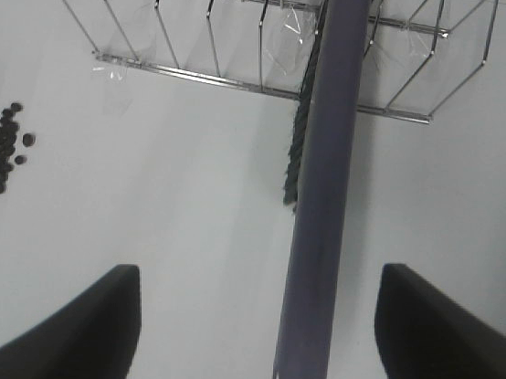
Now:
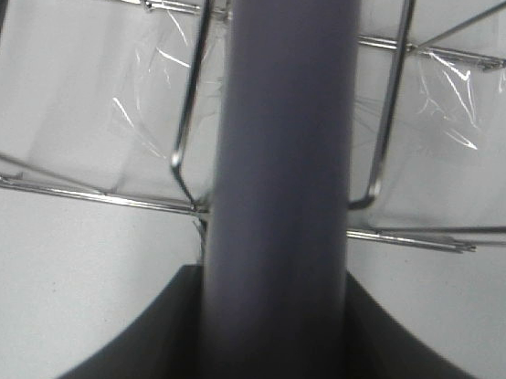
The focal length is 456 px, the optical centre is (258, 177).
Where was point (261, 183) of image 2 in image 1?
[342, 42]
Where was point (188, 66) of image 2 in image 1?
[298, 32]
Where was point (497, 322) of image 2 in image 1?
[445, 157]
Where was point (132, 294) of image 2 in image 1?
[269, 134]
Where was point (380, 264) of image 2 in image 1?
[387, 126]
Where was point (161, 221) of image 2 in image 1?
[283, 102]
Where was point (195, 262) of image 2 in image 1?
[298, 122]
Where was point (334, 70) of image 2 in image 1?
[365, 11]
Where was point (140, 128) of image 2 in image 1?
[275, 60]
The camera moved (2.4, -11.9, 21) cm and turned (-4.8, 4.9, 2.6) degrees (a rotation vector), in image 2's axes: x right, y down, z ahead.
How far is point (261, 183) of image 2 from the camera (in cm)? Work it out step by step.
Same point in image 1: (342, 42)
Lens distortion: small
With the camera's turn undone = (342, 42) rotated by (4.8, -4.9, -2.6) degrees = (297, -2)
Shift in y = -2 - 183 = -185 px
Pixels from centre = -2 - 177 = -179 px
Depth = (focal length × move down - pixels from centre × move ahead) / shift = (456 × (-11.9) - (-179) × 21) / (-185) = (-5426.4 - (-3759)) / (-185) = -1667.4 / (-185) = 9.0 cm
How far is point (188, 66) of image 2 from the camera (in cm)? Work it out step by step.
Same point in image 1: (298, 32)
Lens distortion: small
With the camera's turn undone = (298, 32) rotated by (4.8, -4.9, -2.6) degrees = (252, -12)
Shift in y = -12 - 66 = -78 px
Pixels from centre = -12 - 177 = -189 px
Depth = (focal length × move down - pixels from centre × move ahead) / shift = (456 × (-11.9) - (-189) × 21) / (-78) = (-5426.4 - (-3969)) / (-78) = -1457.4 / (-78) = 18.7 cm
